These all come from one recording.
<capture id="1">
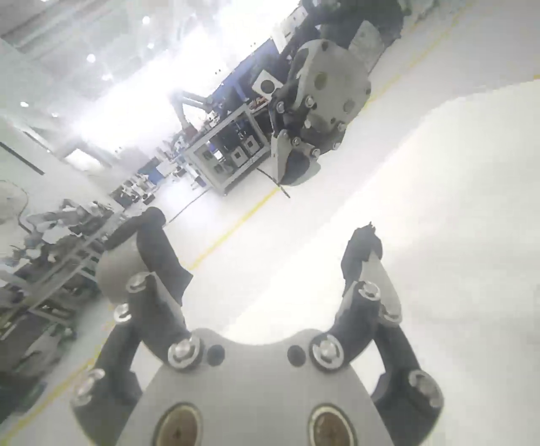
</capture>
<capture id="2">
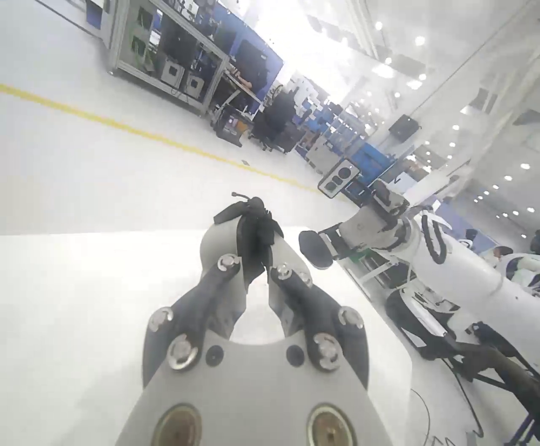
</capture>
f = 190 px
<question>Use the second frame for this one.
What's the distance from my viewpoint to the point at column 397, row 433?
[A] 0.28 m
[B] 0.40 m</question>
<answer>[B]</answer>
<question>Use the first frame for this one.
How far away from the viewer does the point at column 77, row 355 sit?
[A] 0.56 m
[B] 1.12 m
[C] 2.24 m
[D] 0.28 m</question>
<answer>[C]</answer>
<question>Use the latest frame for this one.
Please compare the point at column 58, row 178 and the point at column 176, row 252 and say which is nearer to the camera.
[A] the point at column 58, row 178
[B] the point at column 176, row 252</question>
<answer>[B]</answer>
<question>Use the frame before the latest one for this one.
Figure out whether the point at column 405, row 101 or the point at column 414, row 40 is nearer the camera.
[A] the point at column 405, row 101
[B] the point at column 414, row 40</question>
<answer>[A]</answer>
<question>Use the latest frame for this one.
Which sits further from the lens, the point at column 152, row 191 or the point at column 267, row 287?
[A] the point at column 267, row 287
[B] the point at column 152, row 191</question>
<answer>[B]</answer>
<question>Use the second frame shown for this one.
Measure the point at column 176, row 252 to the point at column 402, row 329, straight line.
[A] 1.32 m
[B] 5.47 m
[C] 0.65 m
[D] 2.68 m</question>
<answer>[D]</answer>
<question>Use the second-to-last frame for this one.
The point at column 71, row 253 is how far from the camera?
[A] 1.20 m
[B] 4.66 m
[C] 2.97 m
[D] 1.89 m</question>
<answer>[C]</answer>
